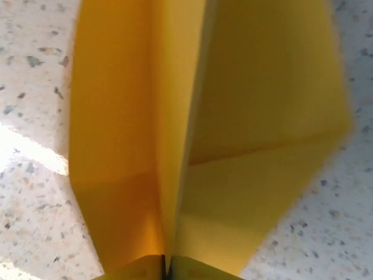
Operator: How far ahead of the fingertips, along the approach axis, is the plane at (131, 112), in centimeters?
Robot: 3.4 cm
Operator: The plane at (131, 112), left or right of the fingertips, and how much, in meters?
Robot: left: 0.011 m
